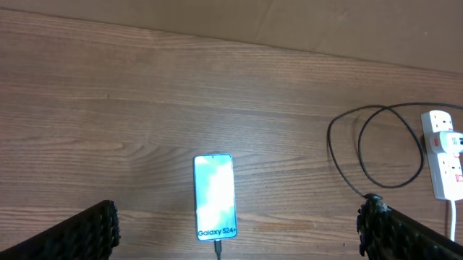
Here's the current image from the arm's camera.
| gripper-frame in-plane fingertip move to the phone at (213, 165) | left by 1.5 inches and down by 7.7 inches |
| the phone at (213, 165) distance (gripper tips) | 14.7 inches |
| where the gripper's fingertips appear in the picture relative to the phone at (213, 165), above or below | below |
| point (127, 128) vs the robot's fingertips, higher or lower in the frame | higher |
